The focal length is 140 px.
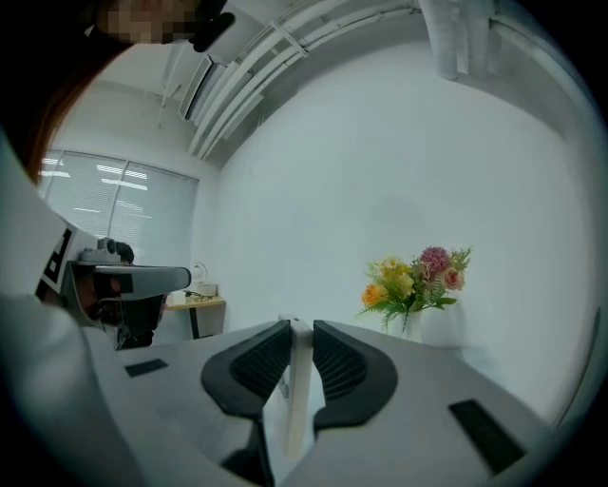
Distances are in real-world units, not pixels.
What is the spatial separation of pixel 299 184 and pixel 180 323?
1928 mm

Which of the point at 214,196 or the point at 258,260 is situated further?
the point at 214,196

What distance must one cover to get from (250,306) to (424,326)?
3.452 ft

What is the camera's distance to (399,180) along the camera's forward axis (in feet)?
1.532

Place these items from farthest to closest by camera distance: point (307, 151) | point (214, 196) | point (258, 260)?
point (214, 196)
point (258, 260)
point (307, 151)

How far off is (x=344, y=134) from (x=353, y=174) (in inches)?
10.68

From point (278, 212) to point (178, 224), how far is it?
157.1cm

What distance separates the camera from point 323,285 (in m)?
0.639

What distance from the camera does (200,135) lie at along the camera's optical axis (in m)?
1.323

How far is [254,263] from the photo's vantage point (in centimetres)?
101.1

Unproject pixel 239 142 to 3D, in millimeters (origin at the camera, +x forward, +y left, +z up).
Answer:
(1599, 870, 1423)

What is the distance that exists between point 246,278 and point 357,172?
1.026 metres

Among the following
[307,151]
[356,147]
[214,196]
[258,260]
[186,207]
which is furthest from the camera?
[214,196]

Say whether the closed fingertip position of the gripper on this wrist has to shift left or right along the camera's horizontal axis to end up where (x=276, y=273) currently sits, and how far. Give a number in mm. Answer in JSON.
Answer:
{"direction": "left", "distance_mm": 156}

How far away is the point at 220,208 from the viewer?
1622 mm

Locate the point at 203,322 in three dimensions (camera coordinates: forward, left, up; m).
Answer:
(1.394, 1.198, -0.907)

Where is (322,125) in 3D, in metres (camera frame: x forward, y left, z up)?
(0.730, -0.115, 0.757)

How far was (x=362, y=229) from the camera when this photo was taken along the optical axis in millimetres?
551

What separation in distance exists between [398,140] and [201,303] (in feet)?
6.103

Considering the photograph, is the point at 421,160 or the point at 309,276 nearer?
the point at 421,160

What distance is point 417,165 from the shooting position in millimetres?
422

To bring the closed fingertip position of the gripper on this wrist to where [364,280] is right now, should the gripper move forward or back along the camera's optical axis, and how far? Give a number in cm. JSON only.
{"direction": "forward", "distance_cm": 42.0}

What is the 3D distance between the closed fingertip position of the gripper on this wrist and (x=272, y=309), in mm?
837

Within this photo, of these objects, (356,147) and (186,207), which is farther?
(186,207)

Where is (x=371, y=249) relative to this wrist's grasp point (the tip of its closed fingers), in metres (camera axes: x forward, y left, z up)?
(0.415, -0.268, 0.043)

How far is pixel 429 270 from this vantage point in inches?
9.05

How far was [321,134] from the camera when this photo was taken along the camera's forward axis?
73.1cm
